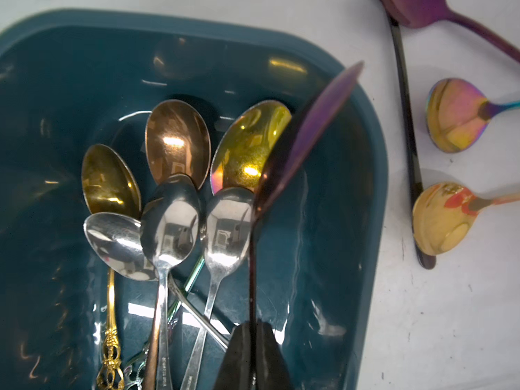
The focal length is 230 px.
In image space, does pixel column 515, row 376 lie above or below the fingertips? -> below
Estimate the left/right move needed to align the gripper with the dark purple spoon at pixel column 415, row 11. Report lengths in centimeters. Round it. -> 9 right
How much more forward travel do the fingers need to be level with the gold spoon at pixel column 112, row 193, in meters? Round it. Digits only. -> 0.06
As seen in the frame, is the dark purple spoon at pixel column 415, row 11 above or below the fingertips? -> above
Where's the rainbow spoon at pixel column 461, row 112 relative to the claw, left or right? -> right
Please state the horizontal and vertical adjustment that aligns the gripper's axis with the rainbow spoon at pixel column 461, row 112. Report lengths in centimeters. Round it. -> 11 right, 7 up
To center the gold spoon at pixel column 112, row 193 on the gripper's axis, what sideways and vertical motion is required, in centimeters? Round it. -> 8 left, 3 up
